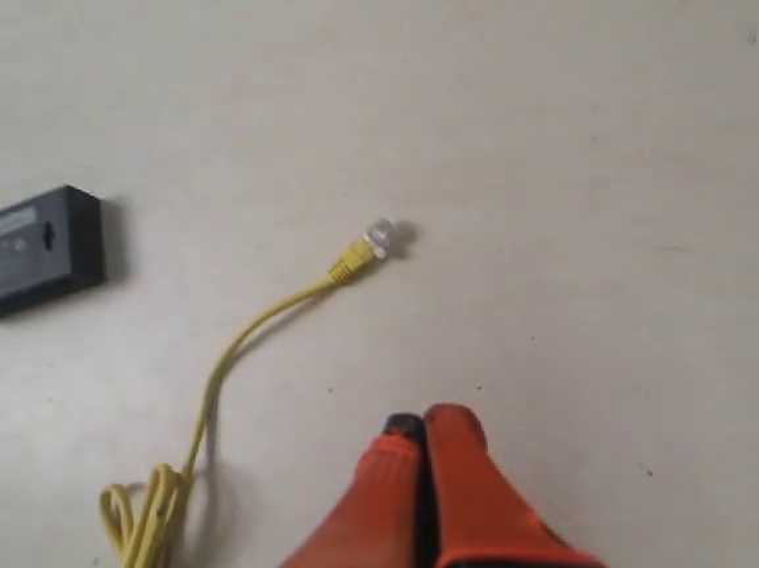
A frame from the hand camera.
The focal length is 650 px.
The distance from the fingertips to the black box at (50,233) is 307 millimeters.
